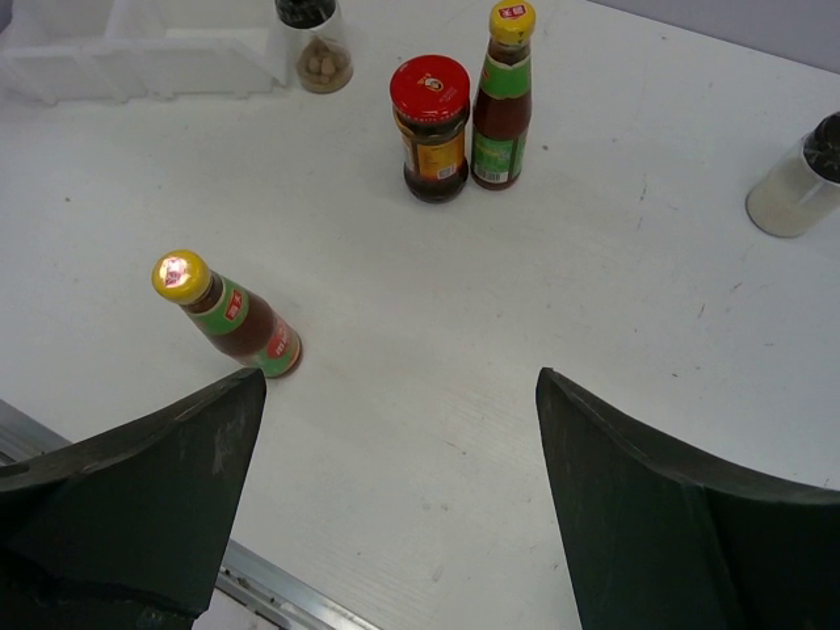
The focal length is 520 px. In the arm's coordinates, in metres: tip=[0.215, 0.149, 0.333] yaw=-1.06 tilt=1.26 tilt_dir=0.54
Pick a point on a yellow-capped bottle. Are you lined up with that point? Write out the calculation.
Yellow-capped bottle: pixel (234, 318)
Going straight down, the gripper lands at: (443, 476)
Gap right in the image ≈ -0.140 m
Gap up in the image ≈ 0.096 m
Image right, in the arm's axes = (cos(yaw), sin(yaw)) = (cos(-1.06), sin(-1.06)) = (0.489, -0.872)
Image up, in the arm's axes = (-sin(yaw), cos(yaw)) = (0.872, 0.489)
Move = gap right · image right + gap up · image up = -0.140 · (0.489, -0.872) + 0.096 · (0.872, 0.489) = (0.015, 0.169) m
New position = tip + move = (0.215, 0.149) + (0.015, 0.169) = (0.230, 0.318) m
Length of the move = √(0.015² + 0.169²) = 0.170 m
Lined up (within 0.02 m)? 0.170 ≥ 0.02, so no
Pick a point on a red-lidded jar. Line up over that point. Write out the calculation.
Red-lidded jar: pixel (429, 85)
Going straight down, the gripper lands at: (443, 476)
Gap right in the image ≈ -0.001 m
Gap up in the image ≈ 0.292 m
Image right, in the arm's axes = (cos(yaw), sin(yaw)) = (cos(-1.06), sin(-1.06)) = (0.489, -0.872)
Image up, in the arm's axes = (-sin(yaw), cos(yaw)) = (0.872, 0.489)
Move = gap right · image right + gap up · image up = -0.001 · (0.489, -0.872) + 0.292 · (0.872, 0.489) = (0.254, 0.144) m
New position = tip + move = (0.215, 0.149) + (0.254, 0.144) = (0.469, 0.293) m
Length of the move = √(0.254² + 0.144²) = 0.292 m
Lined up before moving (within 0.02 m)? 0.292 ≥ 0.02, so no
